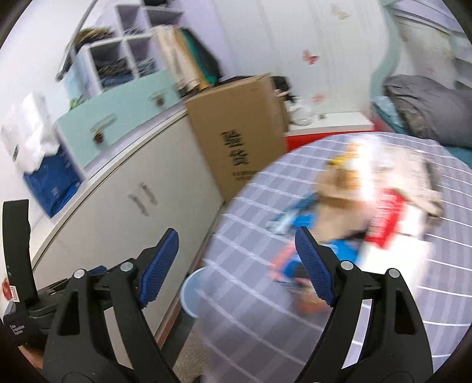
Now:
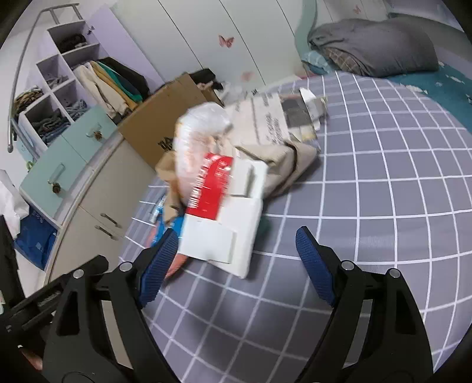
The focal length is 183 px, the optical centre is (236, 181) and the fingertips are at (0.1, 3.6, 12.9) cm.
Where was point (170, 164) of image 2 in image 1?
[338, 180]
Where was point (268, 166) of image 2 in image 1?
[426, 217]
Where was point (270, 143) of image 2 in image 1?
[420, 197]
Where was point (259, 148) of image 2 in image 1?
[417, 199]
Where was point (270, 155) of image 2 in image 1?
[429, 209]
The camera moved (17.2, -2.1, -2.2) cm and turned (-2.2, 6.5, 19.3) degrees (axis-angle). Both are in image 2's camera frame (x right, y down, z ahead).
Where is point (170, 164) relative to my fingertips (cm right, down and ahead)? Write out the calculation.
Same point in image 1: (338, 180)
Lens distortion: too large to triangulate
Estimated depth ~ 22.0 cm
Right of the camera ~ -8.4 cm
Down from the camera ~ -2.1 cm
Offset = (right, down, depth) - fingertips = (-8.4, -2.1, 22.0) - (0.1, 3.6, 12.9) = (-8.5, -5.7, 9.1) cm
Between the fingers? no
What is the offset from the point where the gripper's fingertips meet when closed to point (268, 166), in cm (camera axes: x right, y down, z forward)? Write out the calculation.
Same point in image 1: (426, 217)
Lens distortion: too large to triangulate
Estimated depth ~ 15.7 cm
Right of the camera = (x - centre x) * depth / focal length = (268 - 236) * 15.7 / 183 = 2.7 cm
Down from the camera = (y - centre y) * depth / focal length = (166 - 181) * 15.7 / 183 = -1.3 cm
Offset = (right, down, depth) - fingertips = (2.7, -1.3, 15.7) - (0.1, 3.6, 12.9) = (2.6, -4.9, 2.8) cm
Between the fingers? no
